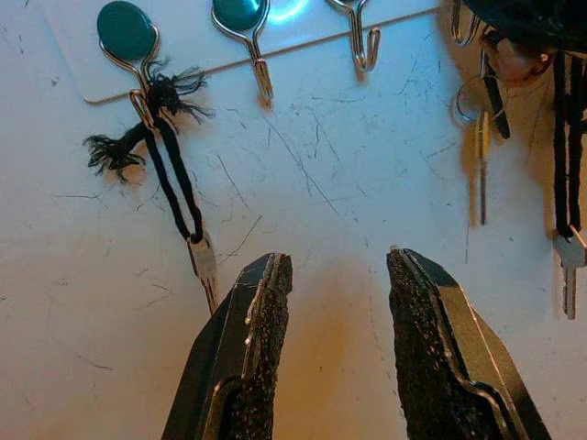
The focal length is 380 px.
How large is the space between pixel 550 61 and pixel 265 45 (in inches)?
3.49

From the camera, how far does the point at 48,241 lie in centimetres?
13.6

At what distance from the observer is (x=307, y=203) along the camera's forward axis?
140 millimetres

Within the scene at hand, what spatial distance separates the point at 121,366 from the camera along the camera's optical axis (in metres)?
0.147

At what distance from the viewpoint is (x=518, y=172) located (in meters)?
0.142

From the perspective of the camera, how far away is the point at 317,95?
130mm

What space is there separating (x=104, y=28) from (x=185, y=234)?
0.235ft

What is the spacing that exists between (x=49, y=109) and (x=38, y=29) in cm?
2.5

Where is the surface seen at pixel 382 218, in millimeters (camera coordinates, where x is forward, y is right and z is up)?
(144, 33, 0)

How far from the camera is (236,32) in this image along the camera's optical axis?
0.401 feet

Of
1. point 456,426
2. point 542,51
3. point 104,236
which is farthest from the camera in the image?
point 104,236

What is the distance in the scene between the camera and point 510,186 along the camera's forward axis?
0.143 meters

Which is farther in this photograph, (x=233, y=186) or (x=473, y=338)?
(x=233, y=186)

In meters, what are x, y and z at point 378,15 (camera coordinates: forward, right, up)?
(0.123, 0.028, 0.067)

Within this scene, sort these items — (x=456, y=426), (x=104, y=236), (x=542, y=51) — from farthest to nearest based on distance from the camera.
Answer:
(x=104, y=236) > (x=542, y=51) > (x=456, y=426)

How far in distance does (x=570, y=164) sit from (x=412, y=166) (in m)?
0.059

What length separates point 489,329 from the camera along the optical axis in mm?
71

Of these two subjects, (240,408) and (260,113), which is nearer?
(240,408)

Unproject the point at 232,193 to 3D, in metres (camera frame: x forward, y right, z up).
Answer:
(0.137, -0.023, 0.009)

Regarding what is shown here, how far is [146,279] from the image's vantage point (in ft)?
0.459

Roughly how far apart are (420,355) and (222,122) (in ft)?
0.316

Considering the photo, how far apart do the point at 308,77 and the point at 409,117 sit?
4.0 cm

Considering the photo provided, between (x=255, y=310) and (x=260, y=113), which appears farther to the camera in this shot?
(x=260, y=113)
